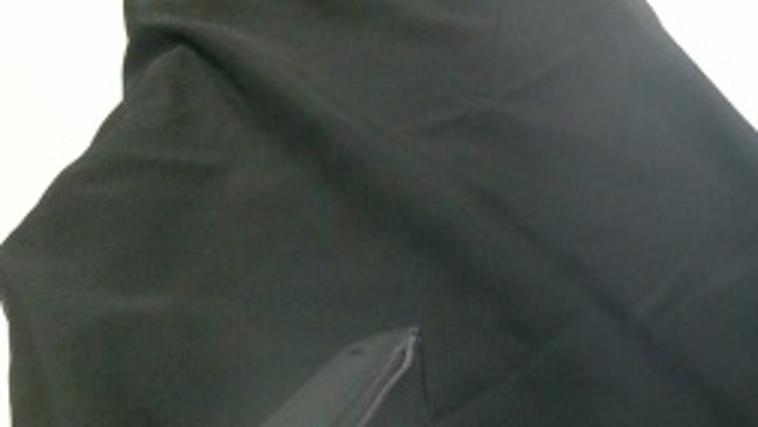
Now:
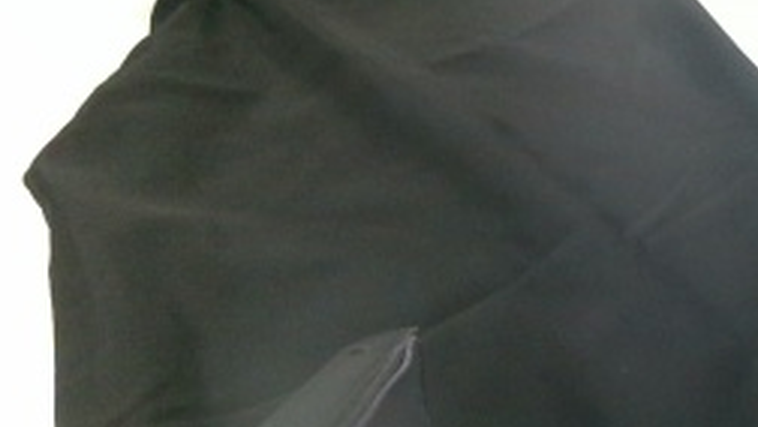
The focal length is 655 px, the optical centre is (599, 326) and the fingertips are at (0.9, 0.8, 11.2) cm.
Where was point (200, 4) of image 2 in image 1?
[168, 65]
